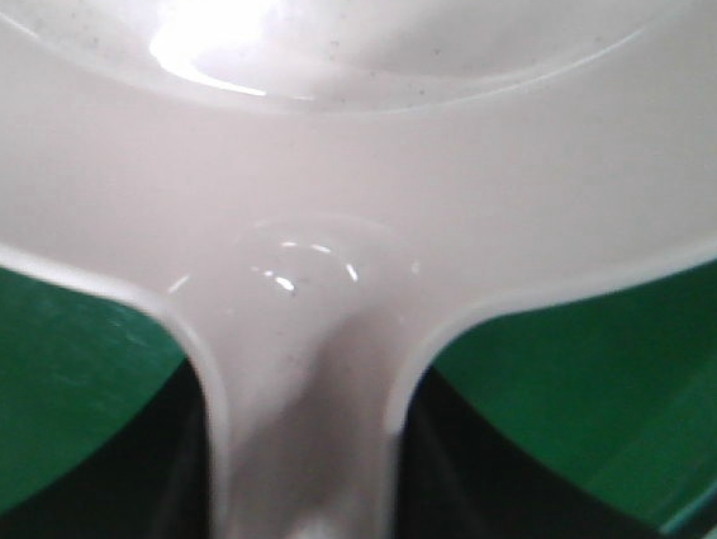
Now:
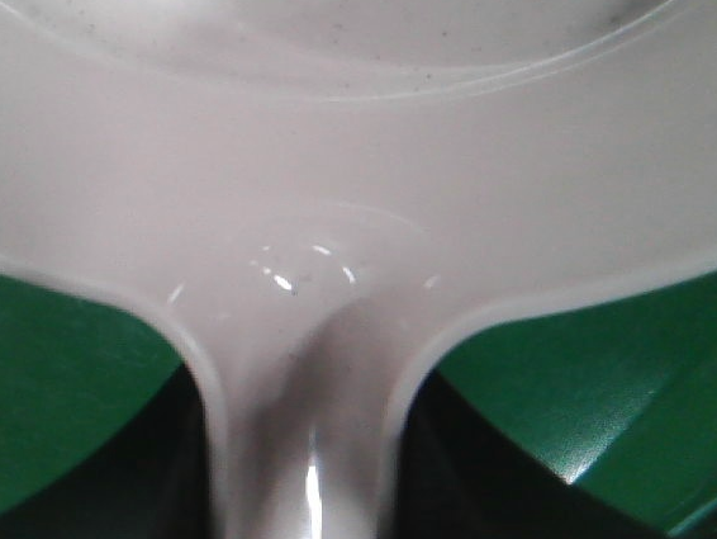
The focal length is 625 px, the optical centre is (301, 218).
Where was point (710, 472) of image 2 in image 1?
[686, 466]
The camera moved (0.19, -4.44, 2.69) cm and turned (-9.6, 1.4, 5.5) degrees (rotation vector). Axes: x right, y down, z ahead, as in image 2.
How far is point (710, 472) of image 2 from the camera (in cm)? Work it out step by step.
Match in image 1: (686, 466)
Lens distortion: small
Without the rotation = (686, 466) rotated by (9.6, -1.4, -5.5) degrees = (664, 315)
Parallax in y = 315 − 472 = -157 px
Pixels from centre = 315 − 218 = 97 px
Depth = (focal length × move down − pixels from centre × move ahead) ÷ parallax = (625 × (-4.44) − 97 × 2.69) ÷ (-157) = (-2775 − 260.93) ÷ (-157) = -3035.93 ÷ (-157) = 19.3 cm
